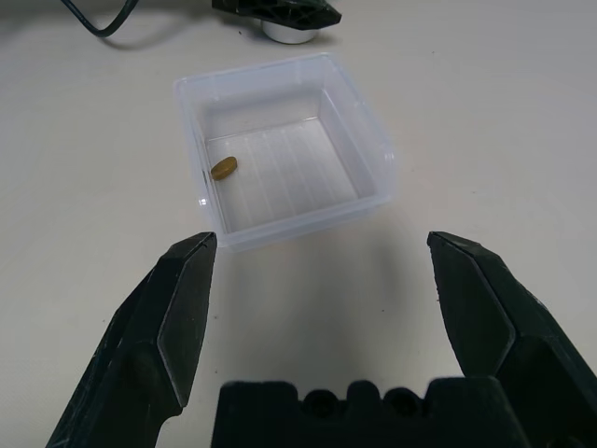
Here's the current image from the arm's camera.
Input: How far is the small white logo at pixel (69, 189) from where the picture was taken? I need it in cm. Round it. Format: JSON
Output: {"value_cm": null}
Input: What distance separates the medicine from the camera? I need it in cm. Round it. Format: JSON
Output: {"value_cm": 23}
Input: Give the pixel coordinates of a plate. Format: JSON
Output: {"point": null}
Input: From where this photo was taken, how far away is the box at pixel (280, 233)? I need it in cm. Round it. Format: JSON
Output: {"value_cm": 20}
